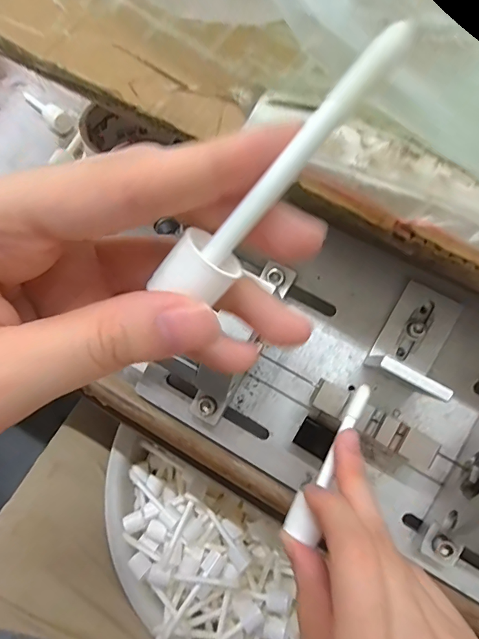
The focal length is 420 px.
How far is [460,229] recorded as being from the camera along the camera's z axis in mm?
167

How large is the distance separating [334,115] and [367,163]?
99 mm

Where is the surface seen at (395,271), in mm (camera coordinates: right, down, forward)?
(98, -30, 261)

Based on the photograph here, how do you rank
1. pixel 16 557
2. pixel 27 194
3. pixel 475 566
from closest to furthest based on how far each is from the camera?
pixel 27 194
pixel 475 566
pixel 16 557

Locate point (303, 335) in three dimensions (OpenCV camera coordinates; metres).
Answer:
(0.019, 0.005, 0.120)

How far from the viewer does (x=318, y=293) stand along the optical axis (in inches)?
10.65

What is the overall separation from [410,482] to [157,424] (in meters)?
0.165

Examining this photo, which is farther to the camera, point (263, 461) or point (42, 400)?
point (263, 461)

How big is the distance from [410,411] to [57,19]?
31.2cm

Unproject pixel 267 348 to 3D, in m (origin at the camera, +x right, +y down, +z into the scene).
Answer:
(0.018, 0.019, 0.271)

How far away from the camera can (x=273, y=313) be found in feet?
0.387

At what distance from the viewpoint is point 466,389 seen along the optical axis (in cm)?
25.4

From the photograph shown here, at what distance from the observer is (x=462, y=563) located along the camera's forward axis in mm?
244

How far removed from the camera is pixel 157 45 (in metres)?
0.234

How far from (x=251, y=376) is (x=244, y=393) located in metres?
0.012

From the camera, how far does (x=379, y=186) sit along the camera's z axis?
0.177 meters

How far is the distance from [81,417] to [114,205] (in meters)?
0.496

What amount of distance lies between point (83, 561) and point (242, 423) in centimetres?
26.6

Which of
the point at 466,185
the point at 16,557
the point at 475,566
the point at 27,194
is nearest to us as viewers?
the point at 27,194

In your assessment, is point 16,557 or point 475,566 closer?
point 475,566

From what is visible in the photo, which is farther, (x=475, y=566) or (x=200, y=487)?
(x=200, y=487)

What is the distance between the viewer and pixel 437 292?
10.01 inches

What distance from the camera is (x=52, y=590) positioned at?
367mm
